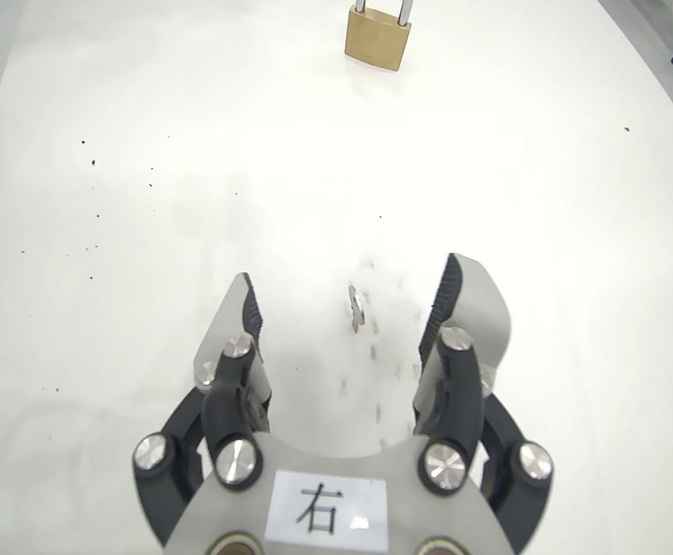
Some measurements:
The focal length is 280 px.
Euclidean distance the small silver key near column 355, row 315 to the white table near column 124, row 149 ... 190 millimetres
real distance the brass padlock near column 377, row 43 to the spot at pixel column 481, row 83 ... 86 millimetres
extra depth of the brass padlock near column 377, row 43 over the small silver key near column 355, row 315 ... 40 millimetres
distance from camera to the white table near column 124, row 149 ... 177 millimetres
